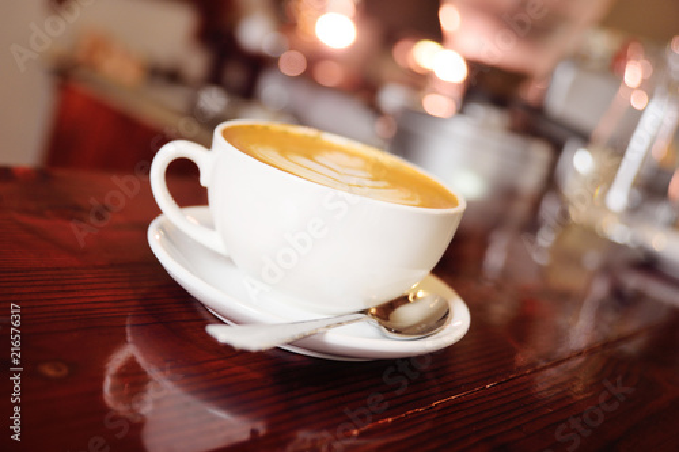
the metal spoon camera depth - 40 cm
range the white saucer at (268, 304) to the white coffee cup at (308, 224) - 5 cm
the white saucer camera range - 40 cm
the spoon handle at (276, 331) observed depth - 34 cm
